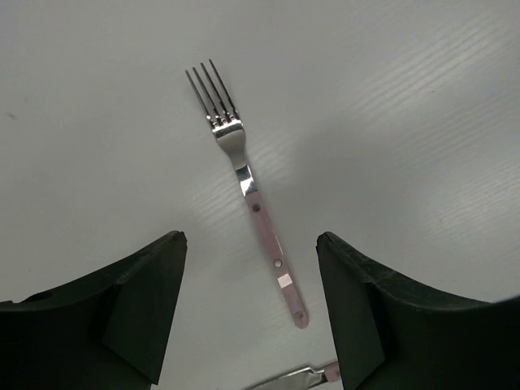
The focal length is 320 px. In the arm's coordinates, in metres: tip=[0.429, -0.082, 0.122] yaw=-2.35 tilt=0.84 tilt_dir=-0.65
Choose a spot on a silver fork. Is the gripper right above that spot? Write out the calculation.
Silver fork: pixel (226, 125)
Where the gripper would land: (274, 212)
Error right in the image ≈ -0.036 m
Error up in the image ≈ 0.067 m
Image right, in the arm's axes = (cos(yaw), sin(yaw)) = (cos(-2.35), sin(-2.35)) = (-0.703, -0.711)
Image up, in the arm's axes = (-sin(yaw), cos(yaw)) = (0.711, -0.703)
Move = error right × image right + error up × image up = -0.036 × (-0.703, -0.711) + 0.067 × (0.711, -0.703) = (0.073, -0.022) m
New position = tip + move = (0.429, -0.082) + (0.073, -0.022) = (0.502, -0.104) m
Length of the move = √(0.073² + (-0.022)²) = 0.076 m
Lined up (within 0.02 m)? 0.076 ≥ 0.02, so no
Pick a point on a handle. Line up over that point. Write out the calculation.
Handle: pixel (253, 198)
Where the gripper would land: (274, 212)
Error right in the image ≈ -0.015 m
Error up in the image ≈ 0.011 m
Image right, in the arm's axes = (cos(yaw), sin(yaw)) = (cos(-2.35), sin(-2.35)) = (-0.703, -0.711)
Image up, in the arm's axes = (-sin(yaw), cos(yaw)) = (0.711, -0.703)
Move = error right × image right + error up × image up = -0.015 × (-0.703, -0.711) + 0.011 × (0.711, -0.703) = (0.018, 0.003) m
New position = tip + move = (0.429, -0.082) + (0.018, 0.003) = (0.447, -0.079) m
Length of the move = √(0.018² + 0.003²) = 0.018 m
Already lined up (within 0.02 m)? 0.018 < 0.02, so yes
